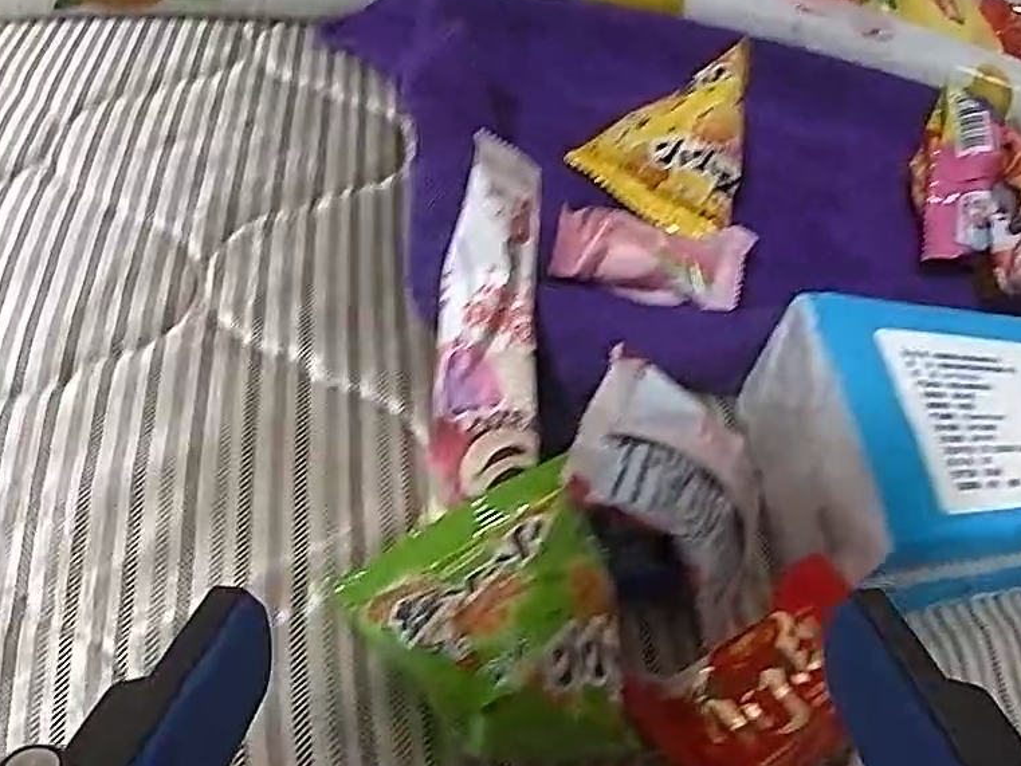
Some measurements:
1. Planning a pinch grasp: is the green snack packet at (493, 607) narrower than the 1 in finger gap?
No.
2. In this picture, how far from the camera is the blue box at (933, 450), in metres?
0.217 m.
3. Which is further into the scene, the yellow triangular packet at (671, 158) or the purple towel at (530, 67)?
The purple towel.
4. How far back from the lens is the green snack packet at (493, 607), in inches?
6.8 in.
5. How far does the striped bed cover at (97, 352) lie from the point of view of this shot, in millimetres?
235 mm.
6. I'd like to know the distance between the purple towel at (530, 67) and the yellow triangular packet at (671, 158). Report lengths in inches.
4.0 in.
